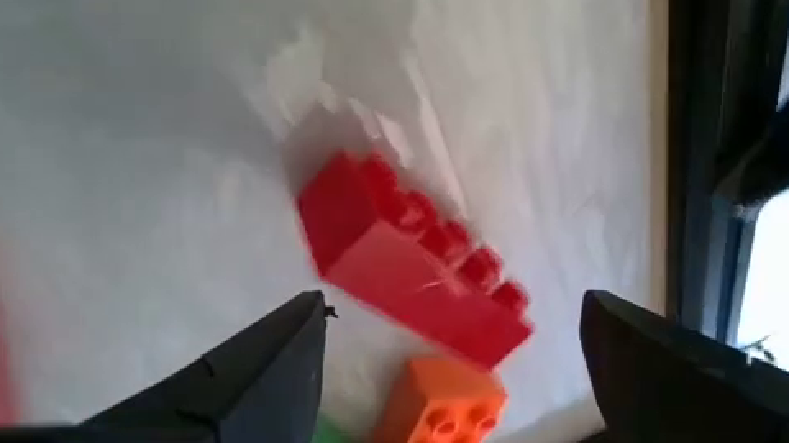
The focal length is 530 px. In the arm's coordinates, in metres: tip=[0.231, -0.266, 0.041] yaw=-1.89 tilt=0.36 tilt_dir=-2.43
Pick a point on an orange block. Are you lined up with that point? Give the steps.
Orange block: pixel (438, 417)
Going straight down, the gripper lands at: (421, 280)
Error right in the picture ≈ 0.015 m
Error up in the picture ≈ -0.073 m
Picture right, in the arm's axes = (cos(yaw), sin(yaw)) = (cos(-1.89), sin(-1.89)) = (-0.314, -0.949)
Picture up, in the arm's axes = (-sin(yaw), cos(yaw)) = (0.949, -0.314)
Move = error right * picture right + error up * picture up = 0.015 * (-0.314, -0.949) + (-0.073) * (0.949, -0.314) = (-0.074, 0.009) m
Goal = tip + move = (0.231, -0.266) + (-0.074, 0.009) = (0.157, -0.257) m
Distance to move = sqrt((-0.074)^2 + 0.009^2) = 0.075 m
Lined up (within 0.02 m)? 0.075 >= 0.02, so no
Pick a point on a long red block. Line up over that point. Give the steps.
Long red block: pixel (404, 269)
Going straight down, the gripper lands at: (421, 280)
Error right in the picture ≈ -0.004 m
Error up in the picture ≈ 0.004 m
Picture right, in the arm's axes = (cos(yaw), sin(yaw)) = (cos(-1.89), sin(-1.89)) = (-0.314, -0.949)
Picture up, in the arm's axes = (-sin(yaw), cos(yaw)) = (0.949, -0.314)
Move = error right * picture right + error up * picture up = -0.004 * (-0.314, -0.949) + 0.004 * (0.949, -0.314) = (0.005, 0.003) m
Goal = tip + move = (0.231, -0.266) + (0.005, 0.003) = (0.236, -0.263) m
Distance to move = sqrt(0.005^2 + 0.003^2) = 0.006 m
Lined up before the move (within 0.02 m)? 0.006 < 0.02, so yes
